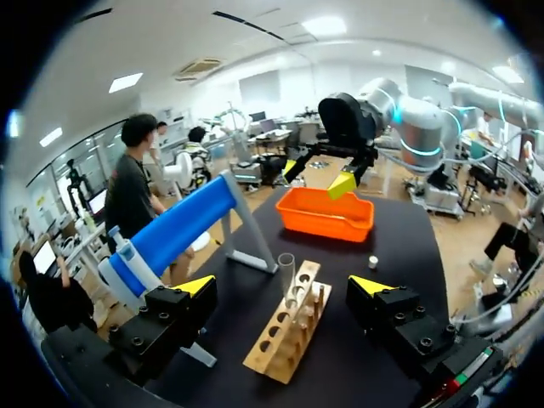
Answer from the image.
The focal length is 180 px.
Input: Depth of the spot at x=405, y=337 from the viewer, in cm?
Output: Roughly 3.9cm.
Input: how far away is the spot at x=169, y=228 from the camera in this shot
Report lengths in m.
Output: Looks like 0.243m.
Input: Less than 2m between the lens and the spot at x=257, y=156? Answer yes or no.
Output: No
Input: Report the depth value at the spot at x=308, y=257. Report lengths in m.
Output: Its depth is about 0.483m.
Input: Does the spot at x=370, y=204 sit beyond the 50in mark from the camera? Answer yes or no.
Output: No
